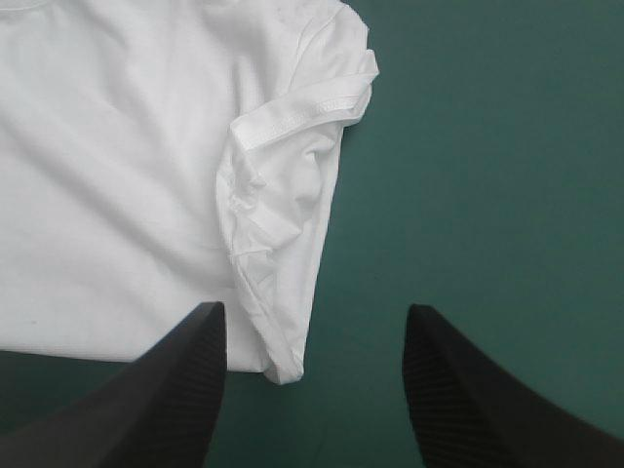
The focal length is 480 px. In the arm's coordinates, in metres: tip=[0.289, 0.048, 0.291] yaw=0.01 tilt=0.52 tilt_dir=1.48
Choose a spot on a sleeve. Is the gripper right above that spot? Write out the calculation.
Sleeve: pixel (274, 177)
Going straight down, the gripper lands at: (293, 306)
Gap right in the picture ≈ -0.015 m
Gap up in the picture ≈ 0.087 m
Picture right, in the arm's axes = (cos(yaw), sin(yaw)) = (cos(0.01), sin(0.01)) = (1.000, 0.010)
Picture up, in the arm's axes = (-sin(yaw), cos(yaw)) = (-0.010, 1.000)
Move = gap right × picture right + gap up × picture up = -0.015 × (1.000, 0.010) + 0.087 × (-0.010, 1.000) = (-0.016, 0.087) m
Goal = tip + move = (0.289, 0.048) + (-0.016, 0.087) = (0.273, 0.135) m
Distance to move = √((-0.016)² + 0.087²) = 0.088 m
Lined up (within 0.02 m)? 0.088 ≥ 0.02, so no
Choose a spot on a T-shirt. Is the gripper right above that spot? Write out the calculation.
T-shirt: pixel (172, 127)
Going straight down, the gripper lands at: (293, 306)
Gap right in the picture ≈ -0.088 m
Gap up in the picture ≈ 0.121 m
Picture right, in the arm's axes = (cos(yaw), sin(yaw)) = (cos(0.01), sin(0.01)) = (1.000, 0.010)
Picture up, in the arm's axes = (-sin(yaw), cos(yaw)) = (-0.010, 1.000)
Move = gap right × picture right + gap up × picture up = -0.088 × (1.000, 0.010) + 0.121 × (-0.010, 1.000) = (-0.089, 0.120) m
Goal = tip + move = (0.289, 0.048) + (-0.089, 0.120) = (0.200, 0.168) m
Distance to move = √((-0.089)² + 0.120²) = 0.149 m
Lined up (within 0.02 m)? 0.149 ≥ 0.02, so no
